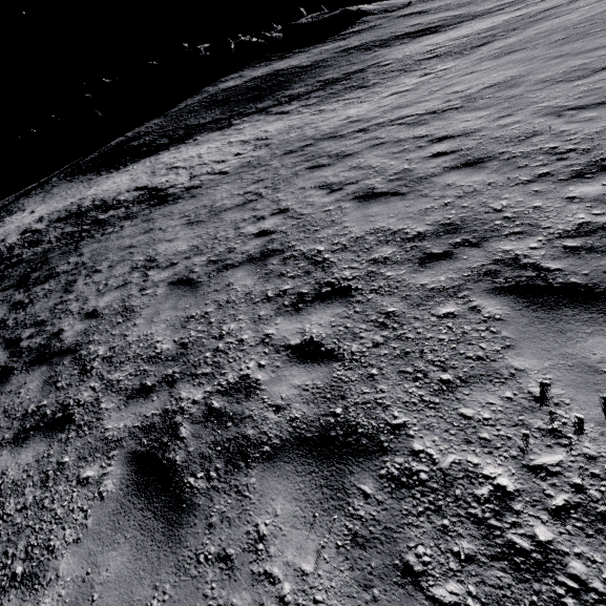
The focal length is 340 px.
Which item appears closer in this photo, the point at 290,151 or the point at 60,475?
the point at 60,475

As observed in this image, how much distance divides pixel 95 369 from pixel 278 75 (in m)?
44.9

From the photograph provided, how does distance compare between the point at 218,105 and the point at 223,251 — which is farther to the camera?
the point at 218,105

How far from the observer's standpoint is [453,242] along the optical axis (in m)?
4.42

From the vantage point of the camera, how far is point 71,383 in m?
5.12

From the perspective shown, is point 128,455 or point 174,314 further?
point 174,314

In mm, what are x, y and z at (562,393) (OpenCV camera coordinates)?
(1845, 646, 2448)

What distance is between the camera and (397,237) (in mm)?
5009

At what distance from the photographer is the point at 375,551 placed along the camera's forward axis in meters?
2.07

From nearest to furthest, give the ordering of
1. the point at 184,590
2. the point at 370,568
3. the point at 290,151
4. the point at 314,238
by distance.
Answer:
1. the point at 370,568
2. the point at 184,590
3. the point at 314,238
4. the point at 290,151

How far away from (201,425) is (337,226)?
13.5ft

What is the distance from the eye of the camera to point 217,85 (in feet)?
162

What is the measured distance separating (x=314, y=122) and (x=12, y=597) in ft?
66.8

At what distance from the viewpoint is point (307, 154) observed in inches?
478

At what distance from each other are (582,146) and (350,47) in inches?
1832

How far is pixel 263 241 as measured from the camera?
6.83 m

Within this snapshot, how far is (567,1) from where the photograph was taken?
2322 centimetres

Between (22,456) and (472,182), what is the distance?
7.61 metres

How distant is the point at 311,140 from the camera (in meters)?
14.4

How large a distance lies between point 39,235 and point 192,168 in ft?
31.7

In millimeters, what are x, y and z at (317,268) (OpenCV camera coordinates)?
(215, -523, 5136)

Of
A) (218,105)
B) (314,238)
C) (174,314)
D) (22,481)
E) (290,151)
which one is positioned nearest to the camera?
(22,481)

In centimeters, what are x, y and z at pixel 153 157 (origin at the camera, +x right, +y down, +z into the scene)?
(-1311, -1277, 2930)
